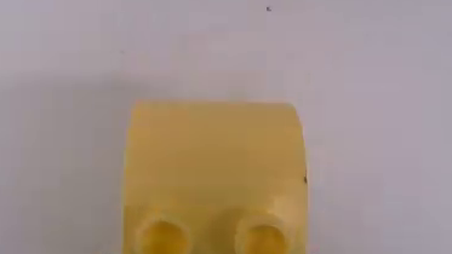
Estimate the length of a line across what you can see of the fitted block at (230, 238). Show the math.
Real span ~ 3.1 cm
Edges: (124, 236), (304, 241)
Span in pixels = sqrt((304 - 124)**2 + (241 - 236)**2) = 180 px
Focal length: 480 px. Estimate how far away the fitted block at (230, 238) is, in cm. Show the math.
Distance = focal length * real span / span in pixels = 480 * 3.1 / 180 = 8.3 cm
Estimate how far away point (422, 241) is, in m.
0.126
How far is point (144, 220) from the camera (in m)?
0.079
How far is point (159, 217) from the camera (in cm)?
7.9
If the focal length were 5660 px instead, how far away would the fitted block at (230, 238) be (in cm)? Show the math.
Distance = focal length * real span / span in pixels = 5660 * 3.1 / 180 = 97.5 cm
